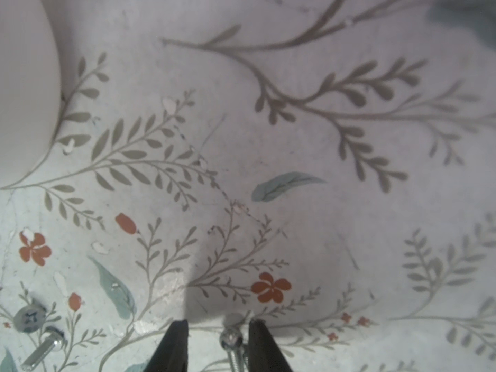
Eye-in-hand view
gripper lateral delta to the screw at pixel x=232, y=336 - 0.006 metres right
